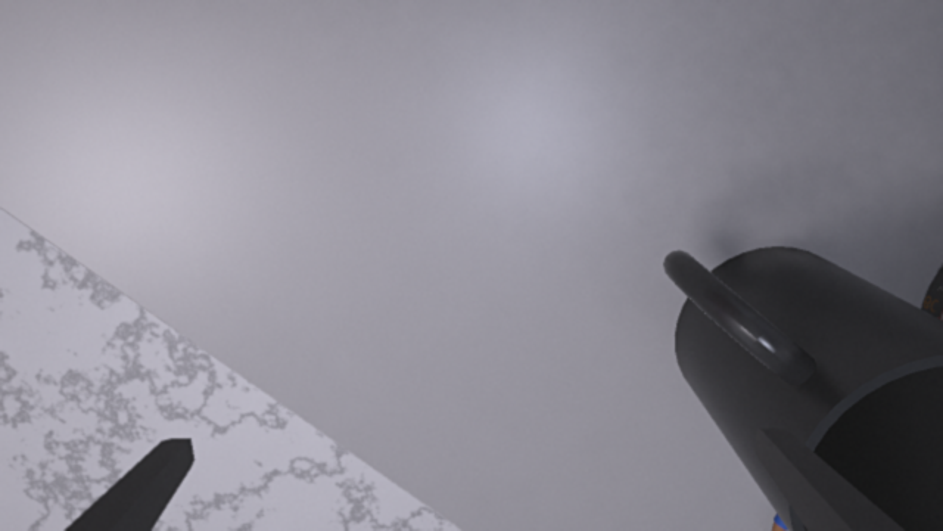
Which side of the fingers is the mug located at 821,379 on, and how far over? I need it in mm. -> 92 millimetres to the right.
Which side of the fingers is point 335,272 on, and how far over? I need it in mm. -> 55 millimetres to the left.
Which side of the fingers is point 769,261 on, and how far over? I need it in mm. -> 111 millimetres to the right.
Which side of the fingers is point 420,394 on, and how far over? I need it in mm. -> 22 millimetres to the left.
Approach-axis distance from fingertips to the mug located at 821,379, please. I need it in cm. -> Roughly 5 centimetres.
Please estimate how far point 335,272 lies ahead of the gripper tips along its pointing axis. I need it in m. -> Point 335,272 is 0.14 metres ahead.
